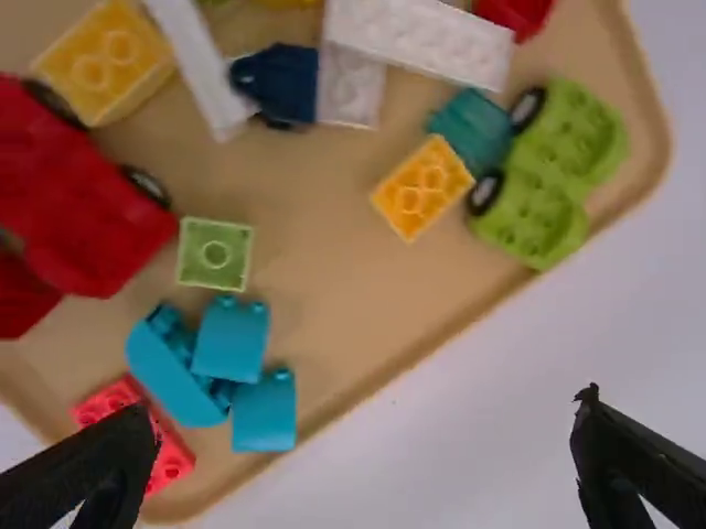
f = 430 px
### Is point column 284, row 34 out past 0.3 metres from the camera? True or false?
false

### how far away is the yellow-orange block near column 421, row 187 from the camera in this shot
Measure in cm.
21.8

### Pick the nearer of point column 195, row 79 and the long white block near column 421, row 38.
point column 195, row 79

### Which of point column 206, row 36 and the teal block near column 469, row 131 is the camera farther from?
teal block near column 469, row 131

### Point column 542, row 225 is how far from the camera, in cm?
23.5

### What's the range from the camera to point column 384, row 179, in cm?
23.5

